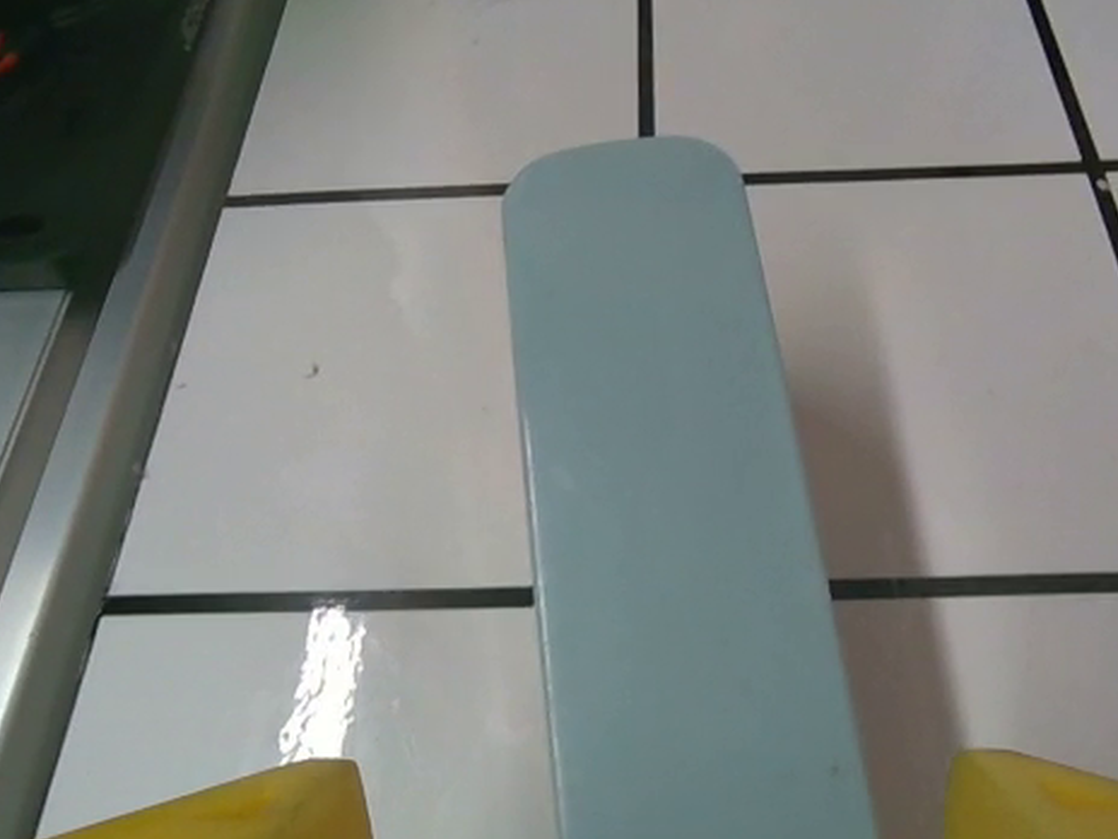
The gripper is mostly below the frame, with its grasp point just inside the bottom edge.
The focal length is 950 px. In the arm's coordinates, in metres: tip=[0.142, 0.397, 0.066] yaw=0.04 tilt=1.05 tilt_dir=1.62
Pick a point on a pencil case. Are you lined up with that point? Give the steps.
Pencil case: at (685, 596)
Where the gripper would land if lowered straight down: (656, 810)
Offset right in the picture ~ 0.004 m
Offset up in the picture ~ 0.021 m
Picture right, in the arm's axes = (cos(yaw), sin(yaw)) = (cos(0.04), sin(0.04)) = (0.999, 0.040)
Picture up, in the arm's axes = (-sin(yaw), cos(yaw)) = (-0.040, 0.999)
Move = offset right * picture right + offset up * picture up = 0.004 * (0.999, 0.040) + 0.021 * (-0.040, 0.999) = (0.003, 0.021) m
Goal = tip + move = (0.142, 0.397) + (0.003, 0.021) = (0.145, 0.418) m
Length of the move = sqrt(0.003**2 + 0.021**2) = 0.021 m
Lined up (within 0.02 m)? 0.021 >= 0.02, so no
